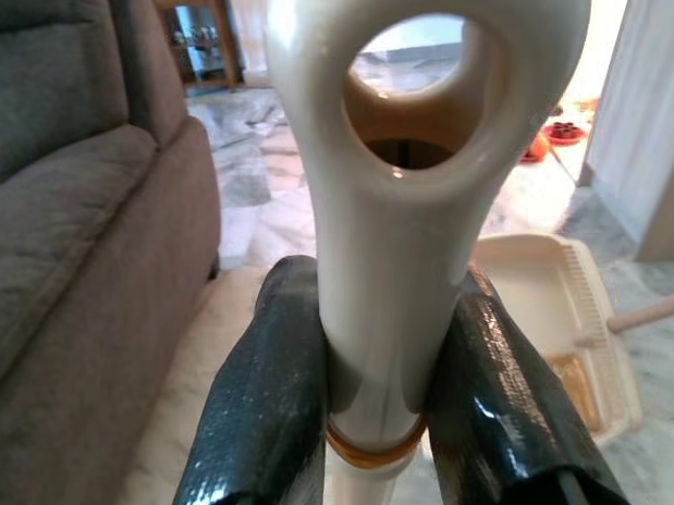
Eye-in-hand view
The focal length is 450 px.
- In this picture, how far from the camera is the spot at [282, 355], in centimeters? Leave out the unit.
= 6.4
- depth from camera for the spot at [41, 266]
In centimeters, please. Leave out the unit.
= 55.8
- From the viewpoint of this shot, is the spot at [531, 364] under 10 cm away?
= yes
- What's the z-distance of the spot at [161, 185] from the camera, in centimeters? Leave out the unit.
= 86.2
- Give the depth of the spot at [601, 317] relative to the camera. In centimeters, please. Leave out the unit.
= 53.6
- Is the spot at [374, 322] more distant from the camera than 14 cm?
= no
